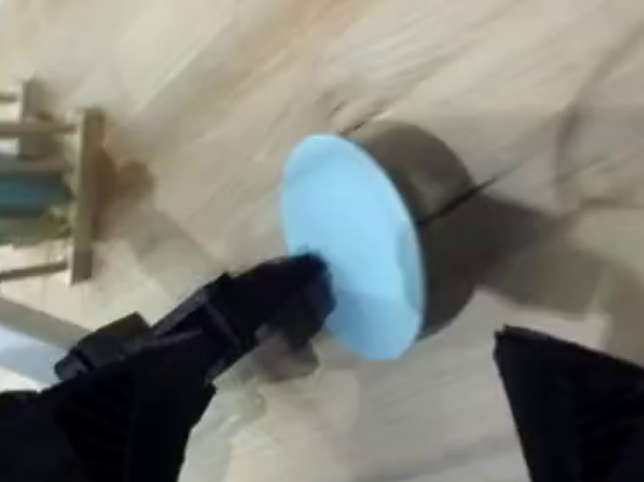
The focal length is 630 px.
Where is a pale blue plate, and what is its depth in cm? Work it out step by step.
Pixel: (349, 225)
Edges: (304, 140), (407, 350)
Size in pixels = √((407 - 304)² + (350 - 140)²) = 234 px
Physical size ≈ 11.3 cm
Depth = focal length × physical size / size in pixels = 630 × 11.3 / 234 = 30.4 cm
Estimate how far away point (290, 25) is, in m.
0.332
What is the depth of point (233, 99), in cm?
36.2
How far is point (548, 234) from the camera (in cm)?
28.3
